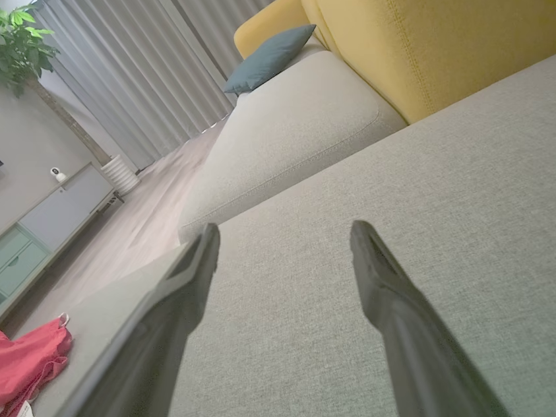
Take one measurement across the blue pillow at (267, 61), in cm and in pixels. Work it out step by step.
Real size ≈ 50.7 cm
Endpoints: (234, 92), (306, 25)
Size in the image = √((306 − 234)² + (92 − 25)²) = 98 px
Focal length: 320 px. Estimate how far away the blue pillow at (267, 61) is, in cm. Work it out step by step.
Depth = focal length × real size ÷ size in the image = 320 × 50.7 ÷ 98 = 165.6 cm
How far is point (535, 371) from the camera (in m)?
0.157
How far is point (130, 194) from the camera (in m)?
3.293
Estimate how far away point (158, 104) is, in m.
3.821
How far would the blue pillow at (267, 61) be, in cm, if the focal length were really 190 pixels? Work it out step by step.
Depth = focal length × real size ÷ size in the image = 190 × 50.7 ÷ 98 = 98.3 cm
